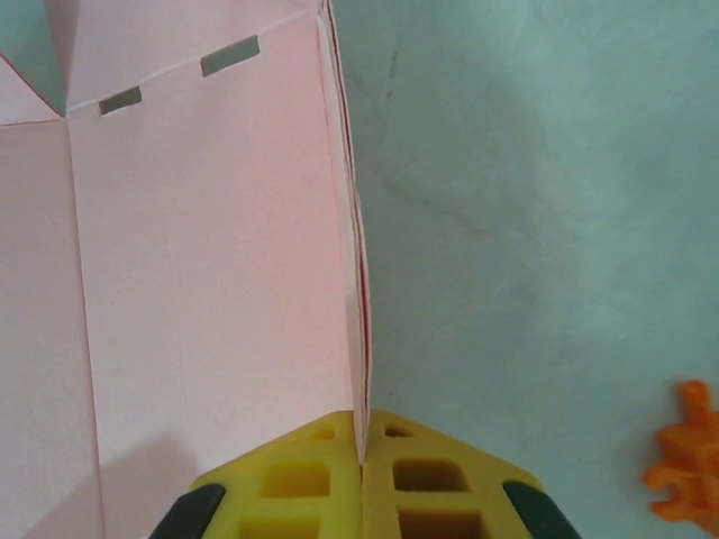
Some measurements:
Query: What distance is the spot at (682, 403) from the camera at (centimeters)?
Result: It's about 16.1 cm away.
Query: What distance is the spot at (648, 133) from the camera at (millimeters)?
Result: Close to 164 mm.
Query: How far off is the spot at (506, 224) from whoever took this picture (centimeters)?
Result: 16.0 cm from the camera.
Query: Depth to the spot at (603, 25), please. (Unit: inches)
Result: The depth is 6.5 in.
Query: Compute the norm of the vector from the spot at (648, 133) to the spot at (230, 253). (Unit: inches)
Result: The distance is about 6.2 in.
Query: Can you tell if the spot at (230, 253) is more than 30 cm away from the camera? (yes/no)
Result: no
